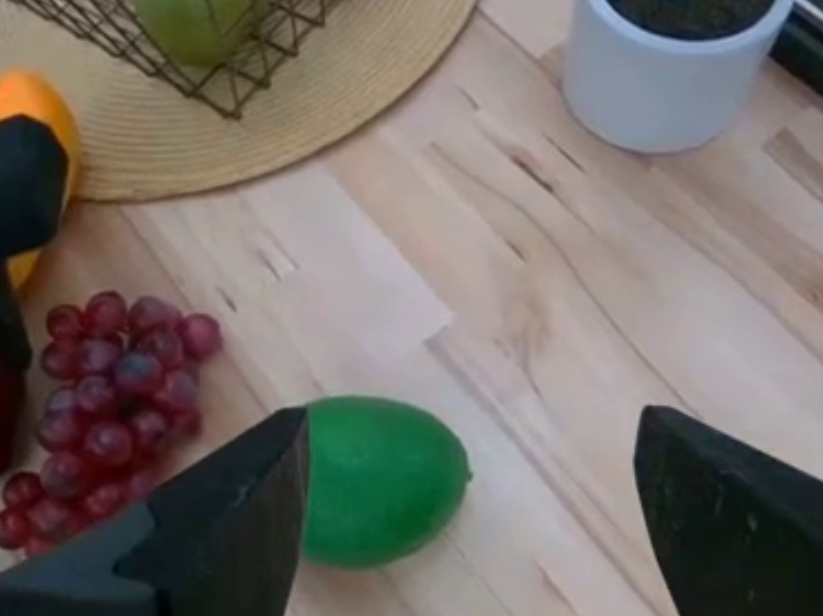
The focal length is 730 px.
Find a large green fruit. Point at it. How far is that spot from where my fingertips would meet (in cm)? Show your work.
Where the fingertips would meet: at (474, 441), depth ~ 10.9 cm
Large green fruit: at (386, 455), depth ~ 26.3 cm
Forward = object depth - fingertip depth = 26.3 - 10.9 = 15.4 cm
Right of the fingertips ~ -1.7 cm
Down from the fingertips ~ 3.1 cm
Total distance = sqrt(forward**2 + right**2 + down**2) = sqrt(15.4**2 + (-1.7)**2 + 3.1**2) = 15.8 cm
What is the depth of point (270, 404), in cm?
33.6
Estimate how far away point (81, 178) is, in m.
0.390
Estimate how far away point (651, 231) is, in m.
0.356
